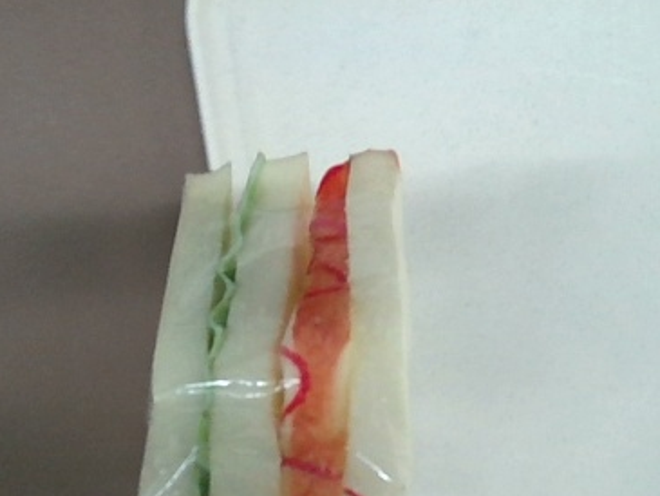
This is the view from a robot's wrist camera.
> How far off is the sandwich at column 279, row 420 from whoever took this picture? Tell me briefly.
Measured from the camera, the sandwich at column 279, row 420 is 11.2 centimetres away.
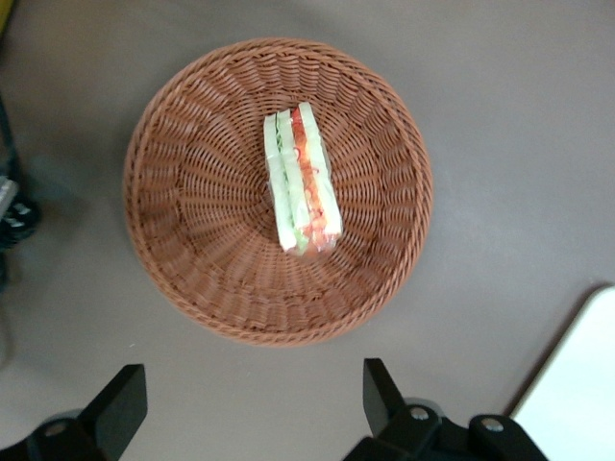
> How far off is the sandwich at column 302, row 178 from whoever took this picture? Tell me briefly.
Measured from the camera, the sandwich at column 302, row 178 is 30.1 centimetres away.
